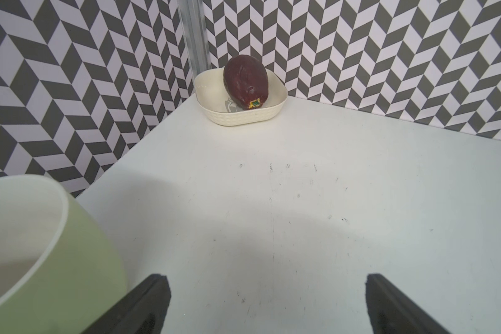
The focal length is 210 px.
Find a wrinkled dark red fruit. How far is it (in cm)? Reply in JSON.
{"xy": [244, 75], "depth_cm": 36.1}
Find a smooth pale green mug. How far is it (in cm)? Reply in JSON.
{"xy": [32, 272], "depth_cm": 9.0}
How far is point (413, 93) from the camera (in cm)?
37.6
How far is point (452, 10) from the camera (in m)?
0.30
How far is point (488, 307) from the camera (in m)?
0.18
